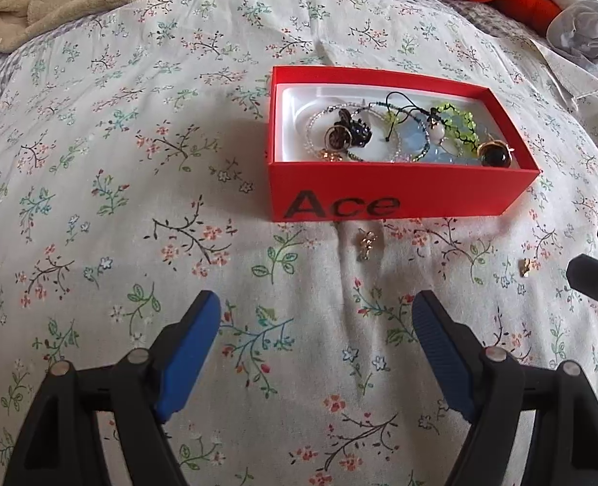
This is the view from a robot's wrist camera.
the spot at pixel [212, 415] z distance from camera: 13 centimetres
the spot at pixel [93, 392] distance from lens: 6 centimetres
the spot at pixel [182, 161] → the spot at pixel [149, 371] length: 16 centimetres
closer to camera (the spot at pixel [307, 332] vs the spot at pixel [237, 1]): the spot at pixel [307, 332]
